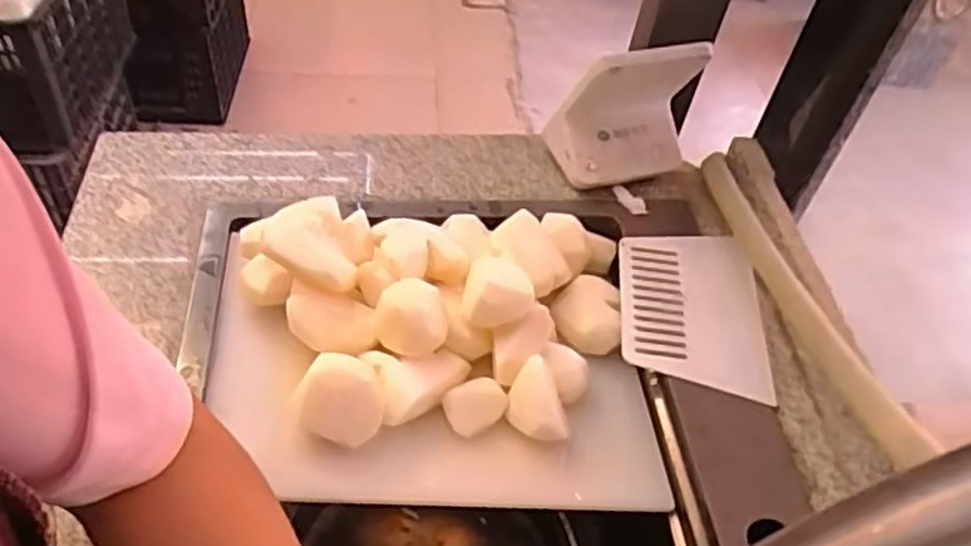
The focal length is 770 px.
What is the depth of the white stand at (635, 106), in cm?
74.4
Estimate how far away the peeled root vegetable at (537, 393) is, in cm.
62.2
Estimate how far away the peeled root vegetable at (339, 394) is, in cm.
59.0
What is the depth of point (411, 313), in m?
0.597
